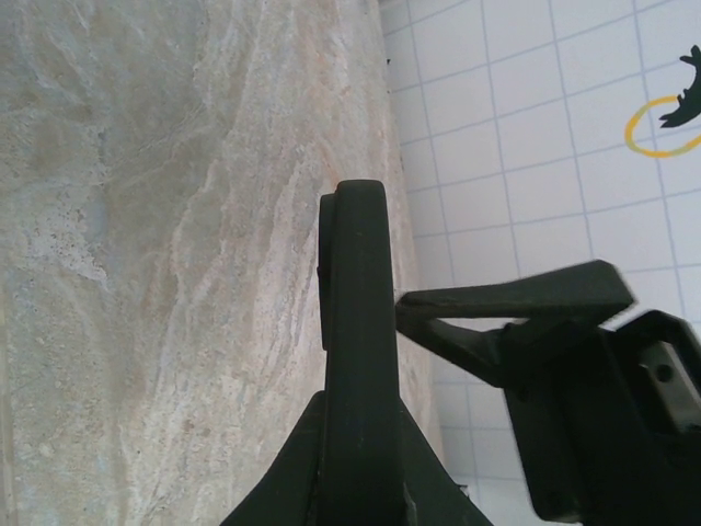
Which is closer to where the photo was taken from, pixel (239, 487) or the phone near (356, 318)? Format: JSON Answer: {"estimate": "phone near (356, 318)"}
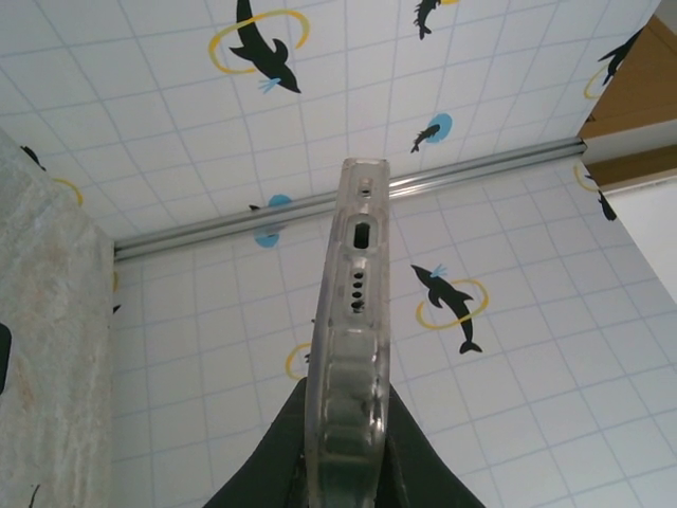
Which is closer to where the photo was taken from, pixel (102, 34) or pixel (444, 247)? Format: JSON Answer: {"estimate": "pixel (102, 34)"}
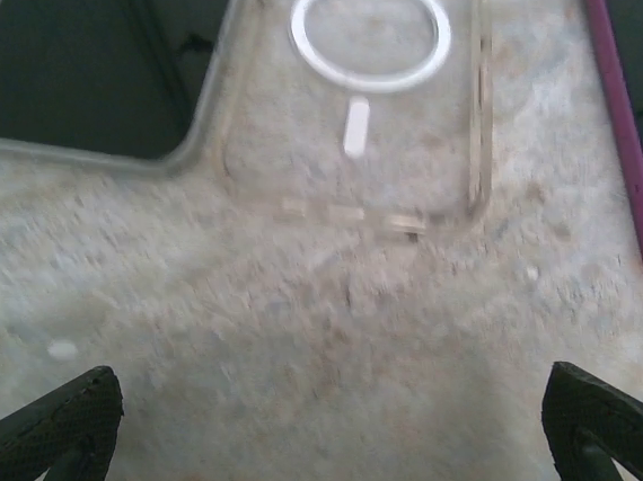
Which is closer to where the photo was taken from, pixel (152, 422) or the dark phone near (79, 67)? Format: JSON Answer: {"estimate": "pixel (152, 422)"}
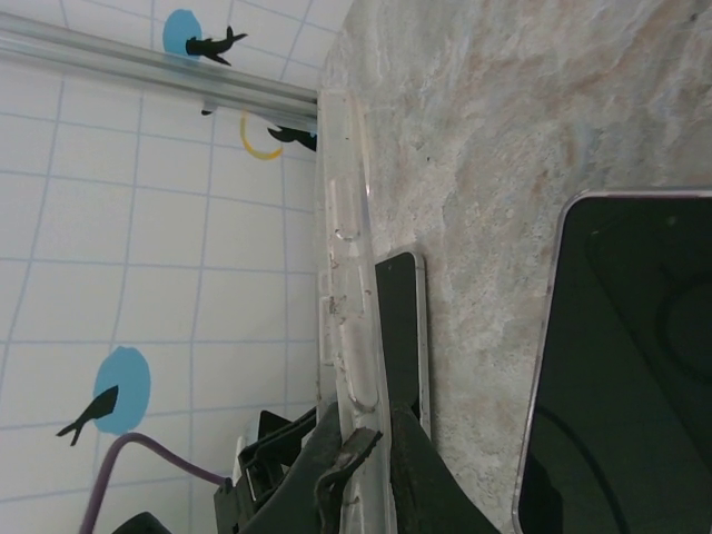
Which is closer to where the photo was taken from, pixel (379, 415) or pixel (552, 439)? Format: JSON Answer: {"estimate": "pixel (379, 415)"}
